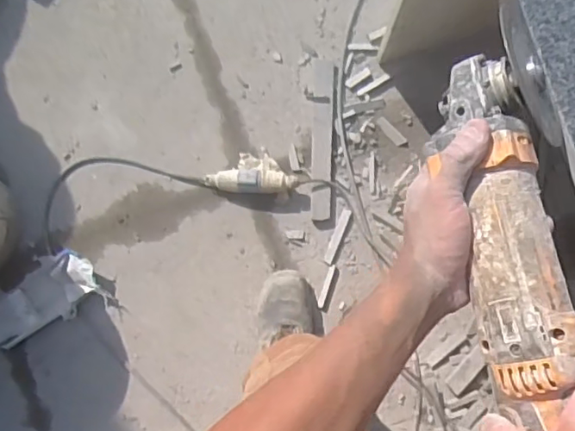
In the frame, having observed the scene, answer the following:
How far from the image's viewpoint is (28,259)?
3.685 feet

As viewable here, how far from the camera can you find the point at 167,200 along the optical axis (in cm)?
117.3

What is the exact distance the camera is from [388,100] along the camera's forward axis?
1.18 metres

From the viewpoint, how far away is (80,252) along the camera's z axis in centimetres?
113.1

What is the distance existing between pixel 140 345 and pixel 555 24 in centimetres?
98.7

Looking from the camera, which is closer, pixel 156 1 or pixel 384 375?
pixel 384 375

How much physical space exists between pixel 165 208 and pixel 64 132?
25.5 centimetres

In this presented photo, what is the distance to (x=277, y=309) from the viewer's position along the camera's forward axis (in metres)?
1.12

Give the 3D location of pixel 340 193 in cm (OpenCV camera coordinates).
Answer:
(10.9, -4.6, 117.4)

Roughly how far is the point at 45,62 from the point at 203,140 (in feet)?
1.15

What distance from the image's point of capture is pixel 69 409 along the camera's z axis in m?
1.17

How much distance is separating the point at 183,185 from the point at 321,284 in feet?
1.16

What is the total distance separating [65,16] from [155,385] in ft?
2.55

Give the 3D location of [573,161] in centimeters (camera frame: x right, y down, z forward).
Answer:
(22.5, -4.2, 44.3)

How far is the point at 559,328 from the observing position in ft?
1.20

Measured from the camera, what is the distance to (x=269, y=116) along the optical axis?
46.69 inches

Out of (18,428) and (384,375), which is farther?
(18,428)

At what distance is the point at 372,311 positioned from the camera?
383 mm

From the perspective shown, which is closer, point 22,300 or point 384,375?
point 384,375

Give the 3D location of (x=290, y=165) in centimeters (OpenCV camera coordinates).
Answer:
(0.7, -10.3, 118.0)

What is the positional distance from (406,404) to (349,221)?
39.3cm
